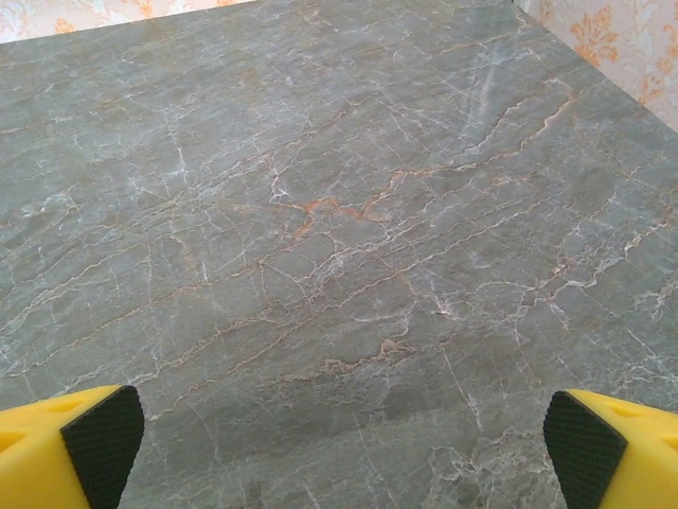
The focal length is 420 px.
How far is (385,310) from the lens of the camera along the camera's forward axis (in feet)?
0.565

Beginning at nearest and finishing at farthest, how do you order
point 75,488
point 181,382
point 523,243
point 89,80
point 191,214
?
1. point 75,488
2. point 181,382
3. point 523,243
4. point 191,214
5. point 89,80

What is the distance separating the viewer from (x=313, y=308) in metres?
0.175

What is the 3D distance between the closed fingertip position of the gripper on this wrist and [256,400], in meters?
0.070

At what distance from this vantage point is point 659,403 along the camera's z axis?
5.70 inches

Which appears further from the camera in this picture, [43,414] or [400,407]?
[400,407]

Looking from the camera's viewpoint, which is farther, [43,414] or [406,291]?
[406,291]

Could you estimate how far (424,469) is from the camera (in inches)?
5.35

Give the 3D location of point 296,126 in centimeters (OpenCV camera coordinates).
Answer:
(-2.9, -7.5, 25.1)

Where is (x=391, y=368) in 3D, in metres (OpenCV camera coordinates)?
(0.018, 0.045, 0.157)

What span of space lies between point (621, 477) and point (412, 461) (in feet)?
0.257

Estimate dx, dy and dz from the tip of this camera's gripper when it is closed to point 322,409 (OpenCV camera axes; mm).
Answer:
(-8, 22, 56)

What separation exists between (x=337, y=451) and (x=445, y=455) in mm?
36

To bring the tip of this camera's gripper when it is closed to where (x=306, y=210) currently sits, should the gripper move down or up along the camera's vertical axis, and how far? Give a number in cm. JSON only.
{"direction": "up", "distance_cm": 5.6}

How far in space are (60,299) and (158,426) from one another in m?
0.080

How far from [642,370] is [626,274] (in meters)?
0.044

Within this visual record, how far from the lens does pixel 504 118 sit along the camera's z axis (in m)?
0.247

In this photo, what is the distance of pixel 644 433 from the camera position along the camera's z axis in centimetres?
7.0

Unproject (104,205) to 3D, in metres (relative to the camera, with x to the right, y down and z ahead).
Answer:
(-0.126, -0.024, 0.218)

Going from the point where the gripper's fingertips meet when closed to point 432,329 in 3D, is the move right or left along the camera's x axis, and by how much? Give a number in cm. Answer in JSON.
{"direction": "right", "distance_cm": 3.5}

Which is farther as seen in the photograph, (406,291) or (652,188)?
(652,188)

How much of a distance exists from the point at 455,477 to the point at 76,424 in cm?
11.2

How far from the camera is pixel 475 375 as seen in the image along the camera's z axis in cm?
15.4

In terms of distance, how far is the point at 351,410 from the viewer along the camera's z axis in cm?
14.8

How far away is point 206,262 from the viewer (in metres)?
0.191

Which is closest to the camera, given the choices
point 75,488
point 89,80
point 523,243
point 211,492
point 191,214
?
point 75,488

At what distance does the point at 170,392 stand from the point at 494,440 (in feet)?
0.388
